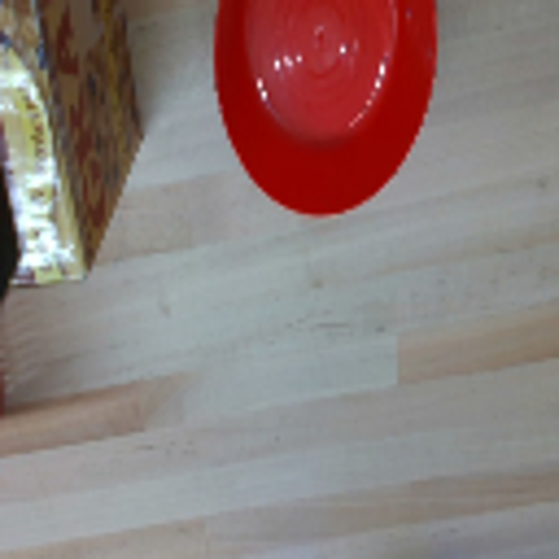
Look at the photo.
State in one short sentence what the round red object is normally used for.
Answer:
It is normally used for holding or serving food.
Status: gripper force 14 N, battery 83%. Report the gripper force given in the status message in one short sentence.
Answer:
The gripper force is 14 N.
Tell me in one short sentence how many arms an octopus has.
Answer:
An octopus has eight arms.
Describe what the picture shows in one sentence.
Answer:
A shiny red dish and part of a colourful patterned box sit on a light wooden surface made of joined strips.
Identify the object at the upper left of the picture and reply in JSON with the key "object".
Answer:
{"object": "patterned box"}
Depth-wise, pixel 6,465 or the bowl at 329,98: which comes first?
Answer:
The bowl at 329,98
